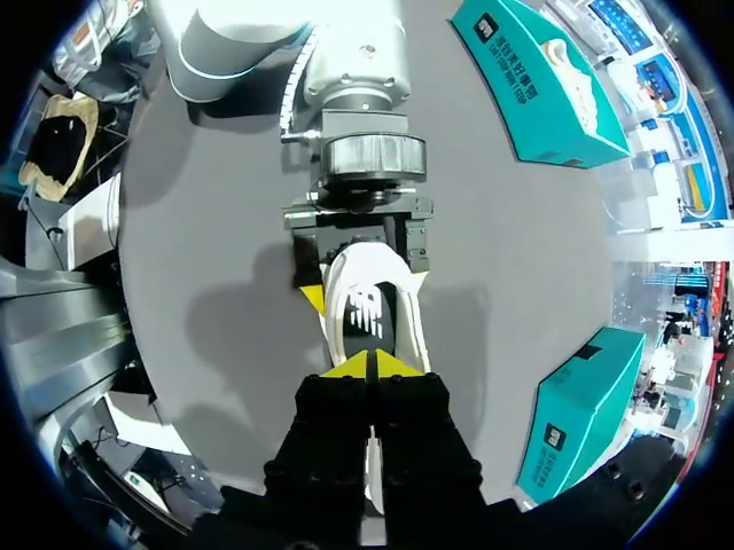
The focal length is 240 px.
distance from the spot at pixel 232,282 to the insole at 367,312?
(A) 10 cm (B) 15 cm
Answer: (B) 15 cm
Which object, the spot at pixel 498,254 or the spot at pixel 399,233, has more distance to the camera?
(A) the spot at pixel 498,254 (B) the spot at pixel 399,233
Answer: (A) the spot at pixel 498,254
what depth is the insole at 367,312 at
(A) 71 cm (B) 126 cm (C) 40 cm (D) 23 cm
Answer: (D) 23 cm
